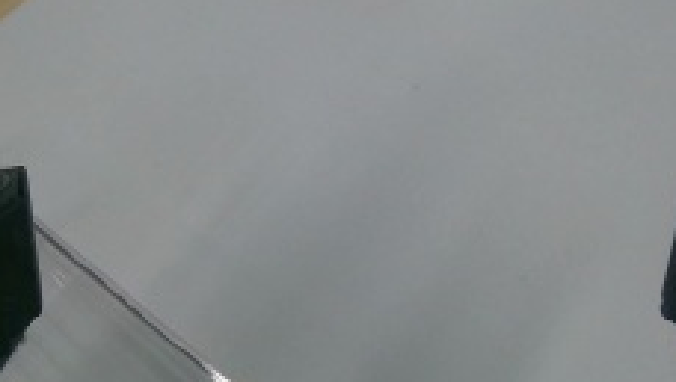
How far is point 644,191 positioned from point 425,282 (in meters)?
0.097

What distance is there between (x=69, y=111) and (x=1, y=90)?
0.165 ft

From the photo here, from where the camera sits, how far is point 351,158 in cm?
29.3

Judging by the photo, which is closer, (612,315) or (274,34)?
(612,315)

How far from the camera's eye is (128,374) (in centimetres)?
25.2

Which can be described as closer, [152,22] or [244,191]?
[244,191]

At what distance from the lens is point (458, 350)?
24.3 centimetres

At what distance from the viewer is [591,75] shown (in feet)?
0.988

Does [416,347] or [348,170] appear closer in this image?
[416,347]

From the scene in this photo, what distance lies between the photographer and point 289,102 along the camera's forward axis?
31.6 centimetres

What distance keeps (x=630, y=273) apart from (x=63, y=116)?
27.6 centimetres

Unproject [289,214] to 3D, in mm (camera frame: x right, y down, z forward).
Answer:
(-22, 10, 282)

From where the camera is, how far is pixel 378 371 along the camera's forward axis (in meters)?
0.243

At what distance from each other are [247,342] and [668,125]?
0.199 metres

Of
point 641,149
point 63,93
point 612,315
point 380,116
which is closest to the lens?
point 612,315

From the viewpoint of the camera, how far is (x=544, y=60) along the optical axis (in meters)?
0.310

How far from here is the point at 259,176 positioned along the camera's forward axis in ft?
0.969

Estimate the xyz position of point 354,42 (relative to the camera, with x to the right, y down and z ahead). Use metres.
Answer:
(0.008, -0.077, 0.331)

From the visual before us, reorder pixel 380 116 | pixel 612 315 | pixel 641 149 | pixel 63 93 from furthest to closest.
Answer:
pixel 63 93
pixel 380 116
pixel 641 149
pixel 612 315

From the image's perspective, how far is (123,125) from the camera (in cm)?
32.2

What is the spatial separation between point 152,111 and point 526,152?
0.183m

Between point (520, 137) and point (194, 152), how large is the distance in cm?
15.1

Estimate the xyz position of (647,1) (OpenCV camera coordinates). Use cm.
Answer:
(15.2, -9.4, 32.1)
